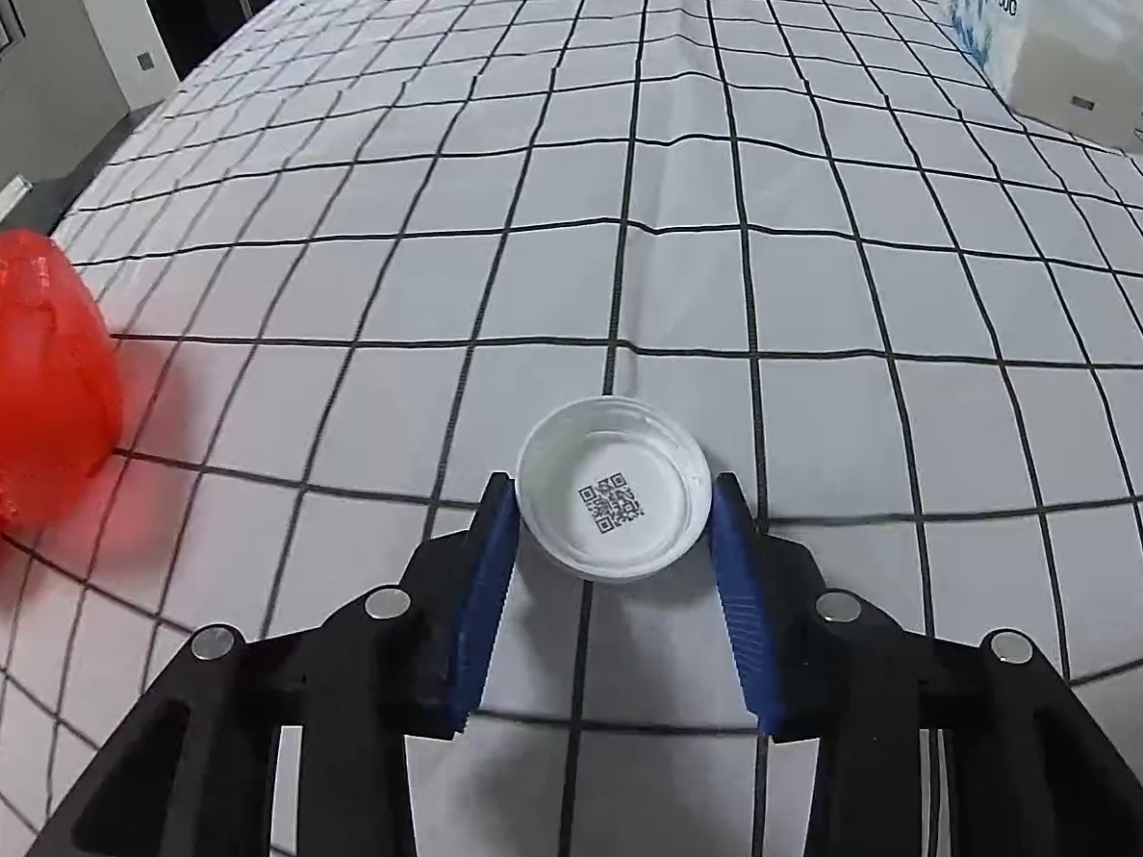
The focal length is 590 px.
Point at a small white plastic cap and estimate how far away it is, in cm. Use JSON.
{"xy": [610, 476], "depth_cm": 12.9}
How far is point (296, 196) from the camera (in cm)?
21.2
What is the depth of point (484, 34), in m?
0.293
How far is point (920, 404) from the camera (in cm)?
14.1
